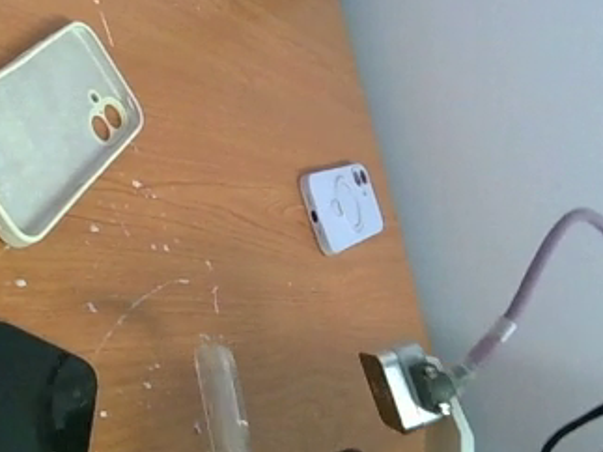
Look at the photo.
The picture puts the spot at (531,355) at a depth of 33.4 inches.
The picture puts the spot at (103,27) at a depth of 18.2 inches.
The picture puts the spot at (568,417) at a depth of 32.7 inches.
The picture puts the spot at (364,109) at a depth of 35.7 inches.
The picture puts the spot at (480,281) at a depth of 34.6 inches.
The picture puts the spot at (112,303) at a depth of 15.4 inches.
